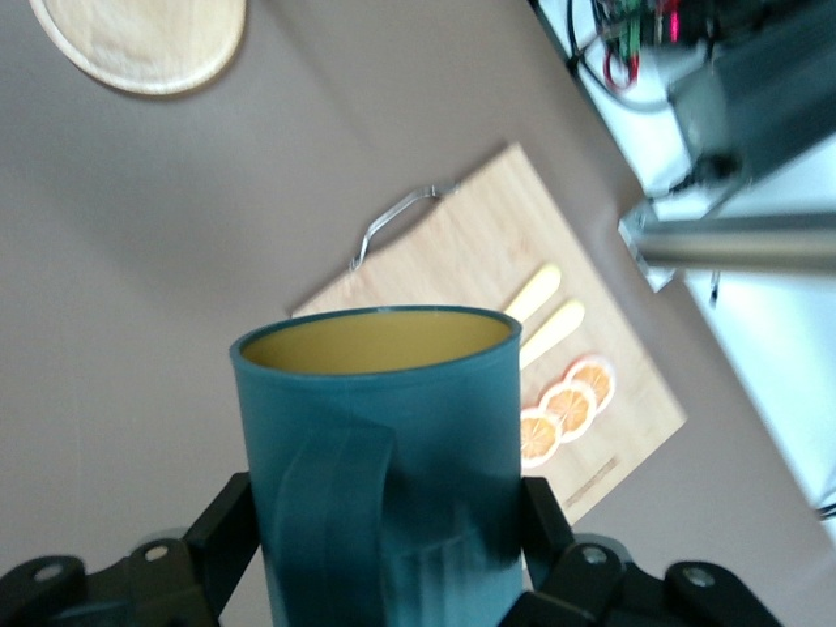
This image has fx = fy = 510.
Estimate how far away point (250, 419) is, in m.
0.12
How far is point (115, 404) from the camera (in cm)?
38.7
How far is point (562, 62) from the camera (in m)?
0.45
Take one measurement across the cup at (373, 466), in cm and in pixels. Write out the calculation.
Real size ≈ 6.9 cm
Opposite edges: (250, 467), (519, 465)
Apparent size = sqrt((519 - 250)^2 + (467 - 465)^2) = 269 px
